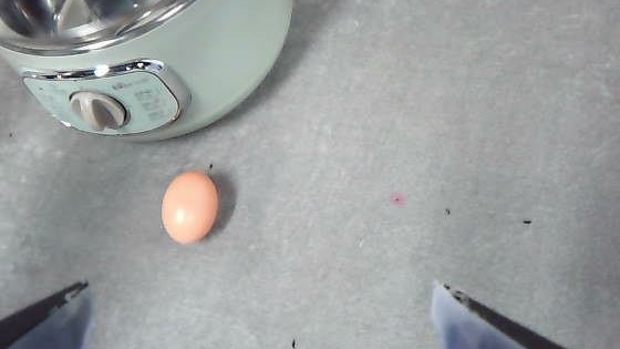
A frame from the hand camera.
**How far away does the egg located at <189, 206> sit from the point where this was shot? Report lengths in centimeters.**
38 cm

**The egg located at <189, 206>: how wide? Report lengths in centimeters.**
4 cm

